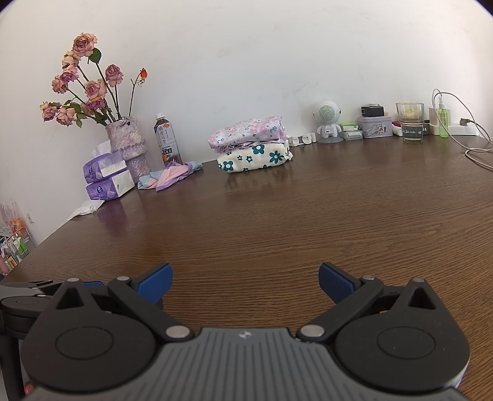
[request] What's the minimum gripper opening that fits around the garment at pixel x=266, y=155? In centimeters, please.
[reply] Maybe 5.2cm.
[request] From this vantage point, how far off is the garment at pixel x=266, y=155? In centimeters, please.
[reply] 50.9cm or so.
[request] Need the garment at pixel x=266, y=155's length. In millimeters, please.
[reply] Around 167mm, longest side.
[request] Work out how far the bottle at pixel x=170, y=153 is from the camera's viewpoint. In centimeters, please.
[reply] It's roughly 73.7cm from the lens.
